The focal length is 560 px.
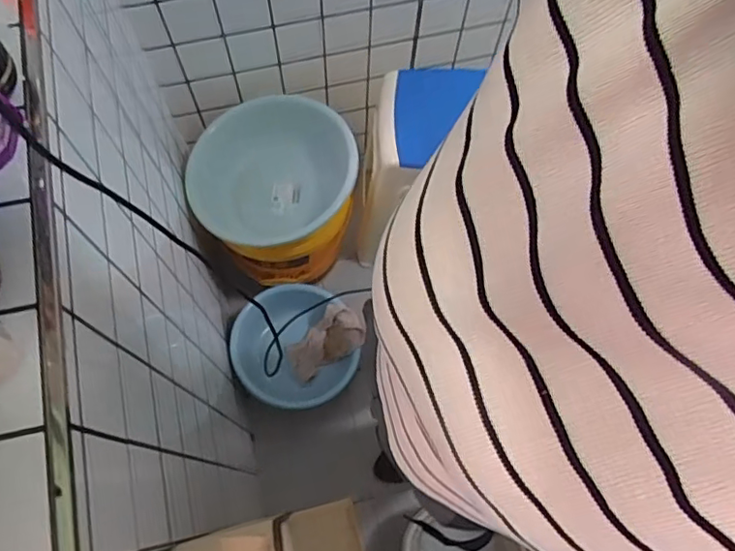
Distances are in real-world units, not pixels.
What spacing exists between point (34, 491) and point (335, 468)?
0.922 meters

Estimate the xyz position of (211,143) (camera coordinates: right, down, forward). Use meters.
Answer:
(-0.317, -0.266, 1.149)

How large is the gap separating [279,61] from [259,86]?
7.6 cm

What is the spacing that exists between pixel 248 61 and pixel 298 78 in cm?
12.1

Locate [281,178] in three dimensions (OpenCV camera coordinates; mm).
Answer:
(-189, -210, 1237)

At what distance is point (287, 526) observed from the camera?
58.7 cm

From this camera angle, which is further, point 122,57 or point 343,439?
point 343,439

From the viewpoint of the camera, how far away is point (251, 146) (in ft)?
3.944

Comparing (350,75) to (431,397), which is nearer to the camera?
(431,397)

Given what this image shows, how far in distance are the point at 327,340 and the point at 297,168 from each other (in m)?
0.396

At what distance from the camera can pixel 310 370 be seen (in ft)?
4.296

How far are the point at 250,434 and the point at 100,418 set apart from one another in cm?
68.1

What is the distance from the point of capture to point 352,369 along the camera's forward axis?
1.205 metres

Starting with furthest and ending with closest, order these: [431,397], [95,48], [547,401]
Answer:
[95,48]
[431,397]
[547,401]

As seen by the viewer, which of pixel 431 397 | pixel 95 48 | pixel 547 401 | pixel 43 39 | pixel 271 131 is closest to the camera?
pixel 547 401

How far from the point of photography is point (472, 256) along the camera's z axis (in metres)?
0.217

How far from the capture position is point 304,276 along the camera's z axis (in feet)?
4.308

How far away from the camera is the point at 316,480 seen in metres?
1.238

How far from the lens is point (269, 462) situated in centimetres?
123.6

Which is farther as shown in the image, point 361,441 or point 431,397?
point 361,441

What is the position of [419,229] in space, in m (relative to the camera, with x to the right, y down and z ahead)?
(0.022, -0.019, 0.239)

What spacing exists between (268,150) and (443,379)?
1.067m

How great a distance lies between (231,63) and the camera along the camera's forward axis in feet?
3.782
